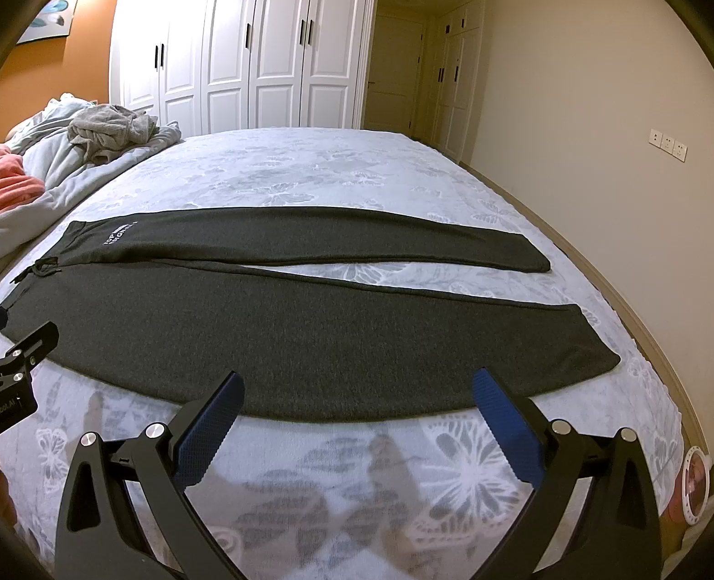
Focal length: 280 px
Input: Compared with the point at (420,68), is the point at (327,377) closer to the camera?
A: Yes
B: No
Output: A
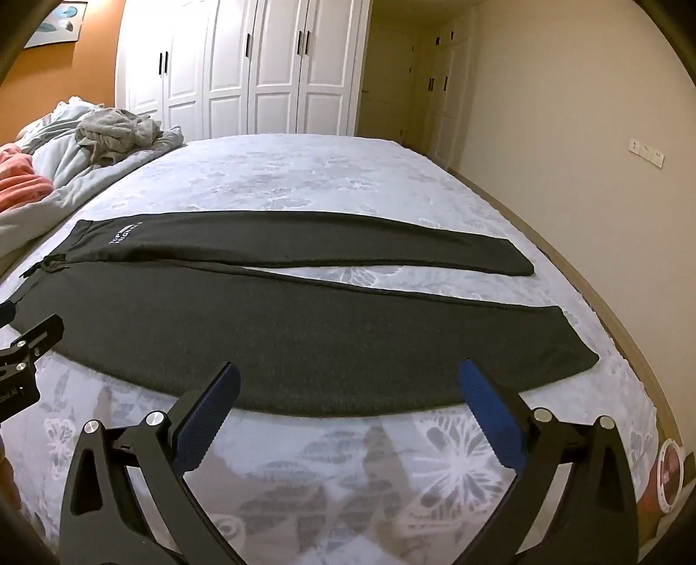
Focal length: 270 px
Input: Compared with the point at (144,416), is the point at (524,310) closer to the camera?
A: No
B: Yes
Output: A
